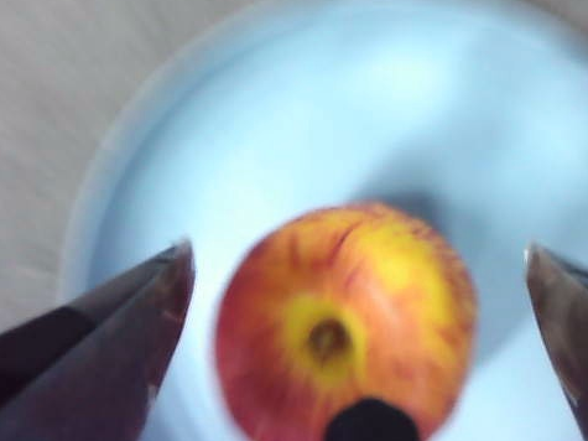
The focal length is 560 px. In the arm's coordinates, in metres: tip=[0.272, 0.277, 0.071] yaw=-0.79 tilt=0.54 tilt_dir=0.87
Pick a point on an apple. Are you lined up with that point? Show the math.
Apple: at (348, 307)
Spot straight below the gripper: (362, 256)
Gap right in the picture ≈ -0.003 m
Gap up in the picture ≈ -0.011 m
Picture right, in the arm's axes = (cos(yaw), sin(yaw)) = (cos(-0.79), sin(-0.79)) = (0.704, -0.710)
Picture up, in the arm's axes = (-sin(yaw), cos(yaw)) = (0.710, 0.704)
Move = gap right × picture right + gap up × picture up = -0.003 × (0.704, -0.710) + (-0.011) × (0.710, 0.704) = (-0.010, -0.006) m
Goal = tip + move = (0.272, 0.277) + (-0.010, -0.006) = (0.262, 0.271) m
Distance to move = √((-0.010)² + (-0.006)²) = 0.012 m
Lined up (within 0.02 m)? 0.012 < 0.02, so yes
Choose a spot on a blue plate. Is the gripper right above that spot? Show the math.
Blue plate: at (440, 99)
Spot straight below the gripper: (362, 256)
Gap right in the picture ≈ 0.025 m
Gap up in the picture ≈ 0.052 m
Picture right, in the arm's axes = (cos(yaw), sin(yaw)) = (cos(-0.79), sin(-0.79)) = (0.704, -0.710)
Picture up, in the arm's axes = (-sin(yaw), cos(yaw)) = (0.710, 0.704)
Move = gap right × picture right + gap up × picture up = 0.025 × (0.704, -0.710) + 0.052 × (0.710, 0.704) = (0.055, 0.019) m
Goal = tip + move = (0.272, 0.277) + (0.055, 0.019) = (0.327, 0.296) m
Distance to move = √(0.055² + 0.019²) = 0.058 m
Lined up (within 0.02 m)? 0.058 ≥ 0.02, so no
